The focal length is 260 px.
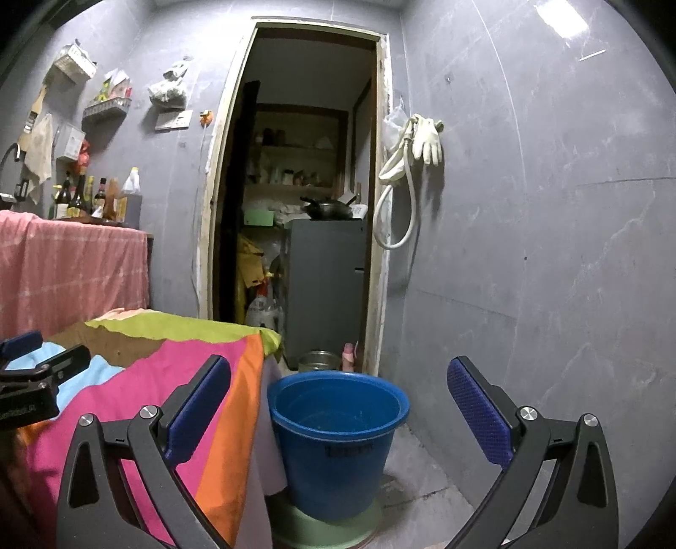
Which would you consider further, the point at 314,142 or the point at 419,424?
the point at 314,142

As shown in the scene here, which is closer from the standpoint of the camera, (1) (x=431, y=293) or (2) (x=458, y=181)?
(2) (x=458, y=181)

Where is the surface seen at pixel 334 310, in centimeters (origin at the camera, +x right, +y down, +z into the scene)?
(-0.6, 15.5, 141.0)

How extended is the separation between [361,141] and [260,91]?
1017mm

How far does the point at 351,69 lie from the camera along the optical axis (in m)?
1.448

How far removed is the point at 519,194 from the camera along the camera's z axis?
1.561 feet

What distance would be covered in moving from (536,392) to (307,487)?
19.94 inches

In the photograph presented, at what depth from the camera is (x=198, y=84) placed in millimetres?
779

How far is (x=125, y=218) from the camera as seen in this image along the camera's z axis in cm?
65.9

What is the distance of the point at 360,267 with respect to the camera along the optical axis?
142.9cm

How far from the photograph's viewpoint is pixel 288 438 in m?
0.356

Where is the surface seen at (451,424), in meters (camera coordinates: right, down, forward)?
(0.366, 0.452, 0.672)

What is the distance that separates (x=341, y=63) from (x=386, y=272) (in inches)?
62.14

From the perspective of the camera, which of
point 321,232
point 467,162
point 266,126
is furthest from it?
point 266,126

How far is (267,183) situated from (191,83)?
132.9 centimetres

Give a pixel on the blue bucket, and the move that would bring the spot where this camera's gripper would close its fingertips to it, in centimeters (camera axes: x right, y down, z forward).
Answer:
(338, 439), offset (0.3, 19.2, 19.7)

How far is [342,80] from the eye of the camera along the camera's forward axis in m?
1.626

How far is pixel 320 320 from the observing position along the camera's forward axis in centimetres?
139.8
